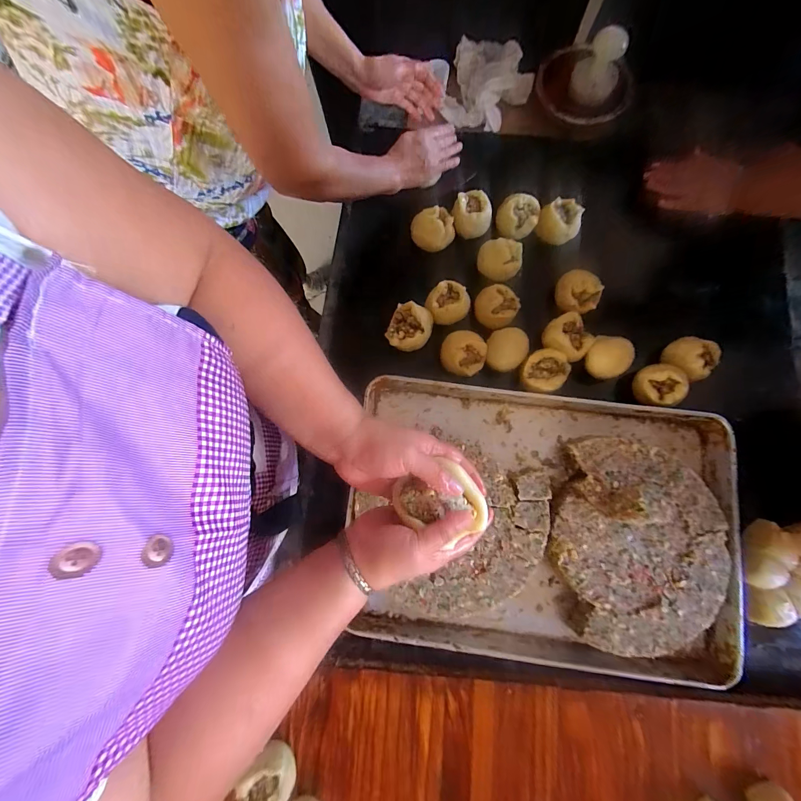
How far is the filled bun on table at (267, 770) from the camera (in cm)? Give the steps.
Edges: (232, 790), (293, 789)
Real size ≈ 8.1 cm
Apparent size = sqrt((293 - 232)^2 + (790 - 789)^2) = 61 px
Focal length ≈ 350 px
Distance from the camera = focal length * real size / apparent size = 350 * 8.1 / 61 = 46.5 cm
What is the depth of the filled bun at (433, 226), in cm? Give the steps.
Edges: (433, 206), (432, 253)
Real size ≈ 8.8 cm
Apparent size = sqrt((433 - 432)^2 + (253 - 206)^2) = 47 px
Distance from the camera = focal length * real size / apparent size = 350 * 8.8 / 47 = 65.5 cm
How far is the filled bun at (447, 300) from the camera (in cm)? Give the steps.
Edges: (424, 303), (470, 303)
Real size ≈ 8.4 cm
Apparent size = 470 - 424 = 46 px
Distance from the camera = focal length * real size / apparent size = 350 * 8.4 / 46 = 63.9 cm
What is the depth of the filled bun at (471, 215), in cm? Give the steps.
Edges: (472, 189), (472, 239)
Real size ≈ 9.3 cm
Apparent size = 239 - 189 = 50 px
Distance from the camera = focal length * real size / apparent size = 350 * 9.3 / 50 = 65.1 cm
